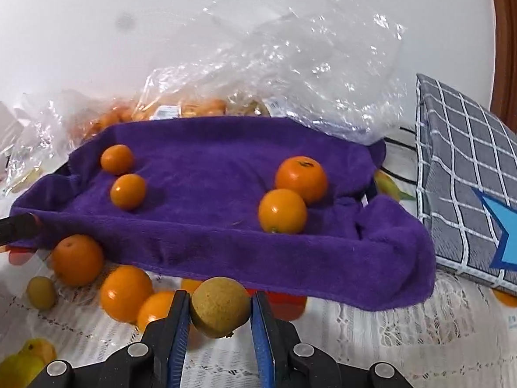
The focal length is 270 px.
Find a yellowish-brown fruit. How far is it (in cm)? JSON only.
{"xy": [221, 300], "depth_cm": 10.7}
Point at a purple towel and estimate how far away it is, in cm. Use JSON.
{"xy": [209, 172], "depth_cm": 27.6}
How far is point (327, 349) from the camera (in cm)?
13.0
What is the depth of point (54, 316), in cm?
16.4
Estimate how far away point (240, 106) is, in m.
0.356
